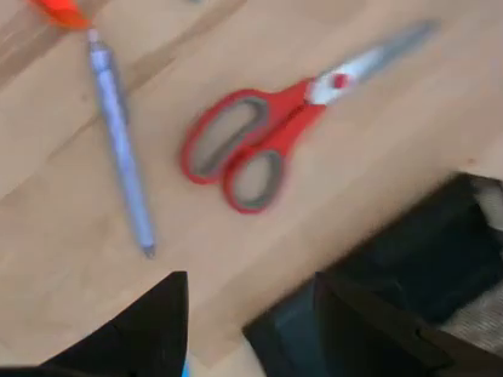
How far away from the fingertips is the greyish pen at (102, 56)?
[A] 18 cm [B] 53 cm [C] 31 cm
[A]
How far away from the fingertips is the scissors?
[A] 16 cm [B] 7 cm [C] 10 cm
[A]
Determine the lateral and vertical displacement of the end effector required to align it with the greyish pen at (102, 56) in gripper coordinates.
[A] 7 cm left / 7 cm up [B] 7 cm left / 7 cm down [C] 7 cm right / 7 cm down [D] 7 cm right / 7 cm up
[A]
